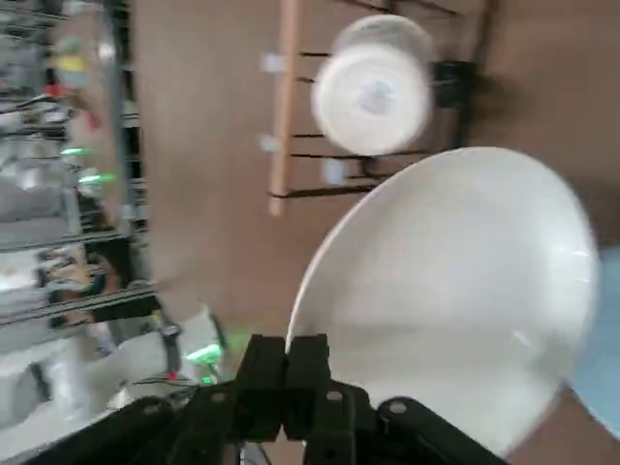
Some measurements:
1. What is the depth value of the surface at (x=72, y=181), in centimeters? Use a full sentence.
Relative to the camera, the surface at (x=72, y=181) sits at a depth of 255.8 cm.
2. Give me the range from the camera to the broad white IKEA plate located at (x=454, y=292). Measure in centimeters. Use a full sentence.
Along the camera's viewing axis, the broad white IKEA plate located at (x=454, y=292) is 18.9 cm out.
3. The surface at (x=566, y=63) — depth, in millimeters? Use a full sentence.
Looking through the camera, the surface at (x=566, y=63) is about 296 mm away.
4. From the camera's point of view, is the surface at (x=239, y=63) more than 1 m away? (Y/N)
N
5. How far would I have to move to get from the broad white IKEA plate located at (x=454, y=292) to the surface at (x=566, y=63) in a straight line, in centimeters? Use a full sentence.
The vector from the broad white IKEA plate located at (x=454, y=292) to the surface at (x=566, y=63) has a length of 23.7 cm.
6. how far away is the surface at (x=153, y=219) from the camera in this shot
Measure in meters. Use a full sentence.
Seen from the camera, the surface at (x=153, y=219) lies at a depth of 1.466 m.
